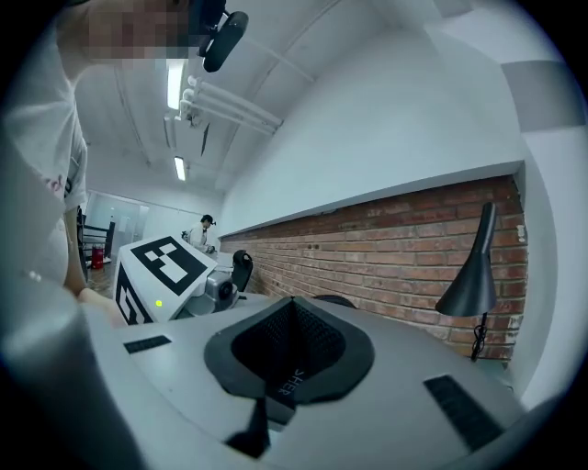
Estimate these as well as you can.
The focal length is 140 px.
(1) Please compare the spot at pixel (x=354, y=277) and the spot at pixel (x=282, y=287) and say which is nearer to the camera.
Solution: The spot at pixel (x=354, y=277) sits closer.
(2) Determine whether the spot at pixel (x=183, y=139) is positioned at a distance of less than 0.9 m from the camera. Return a boolean.
Solution: false
(3) please estimate depth for the spot at pixel (x=235, y=145)
Solution: Its depth is about 2.55 m.
(4) Quick one: depth of the spot at pixel (x=243, y=161)?
Solution: It's about 3.07 m away.
(5) More than 1 m between the camera and the spot at pixel (x=262, y=112)? Return a boolean.
Solution: true
(6) How far is the spot at pixel (x=219, y=157) from where the picture was taken?
Solution: Approximately 3.02 m.
(7) need distance the spot at pixel (x=354, y=277) to the spot at pixel (x=183, y=139)
Solution: Looks like 3.94 m.
